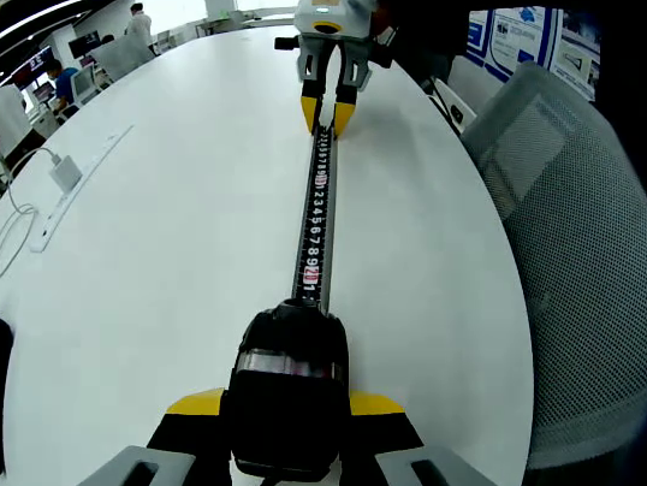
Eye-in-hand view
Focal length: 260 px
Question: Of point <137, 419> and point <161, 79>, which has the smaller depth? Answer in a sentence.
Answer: Point <137, 419> sits closer.

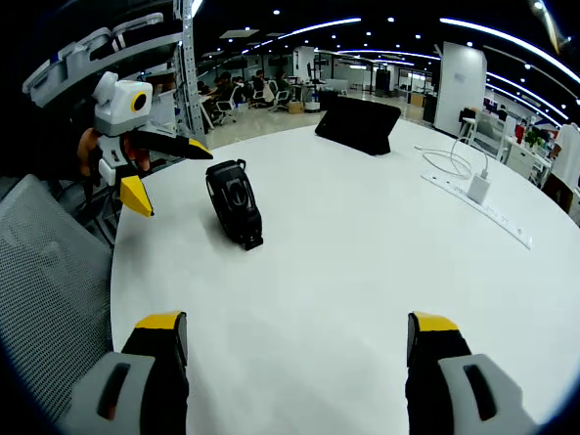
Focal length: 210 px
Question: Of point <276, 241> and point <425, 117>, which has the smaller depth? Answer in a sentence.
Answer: Point <276, 241> sits closer.

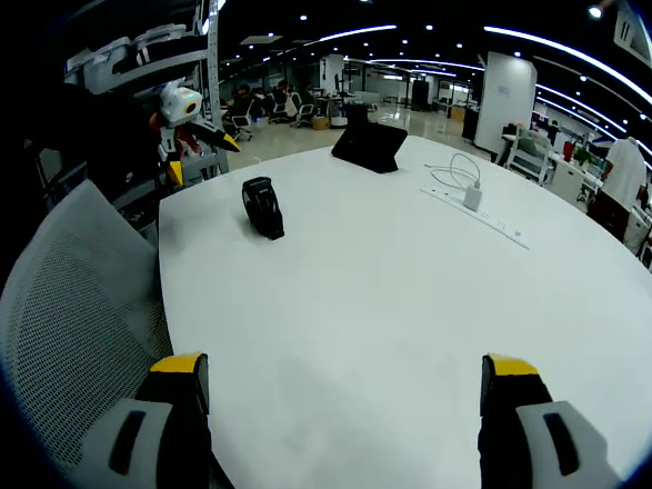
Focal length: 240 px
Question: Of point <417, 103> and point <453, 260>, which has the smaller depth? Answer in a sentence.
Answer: Point <453, 260> sits closer.

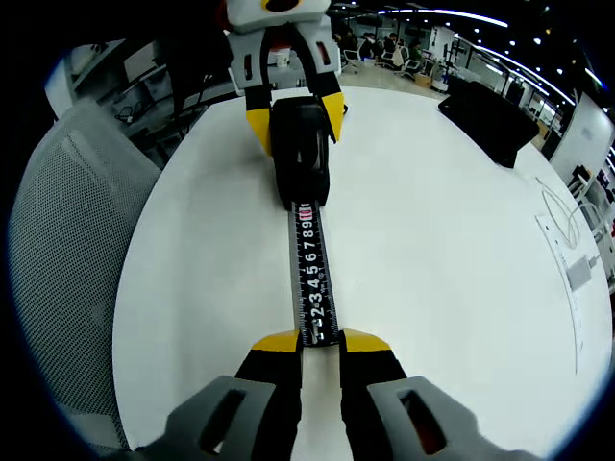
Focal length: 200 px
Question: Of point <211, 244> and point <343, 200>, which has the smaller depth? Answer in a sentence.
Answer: Point <211, 244> sits closer.

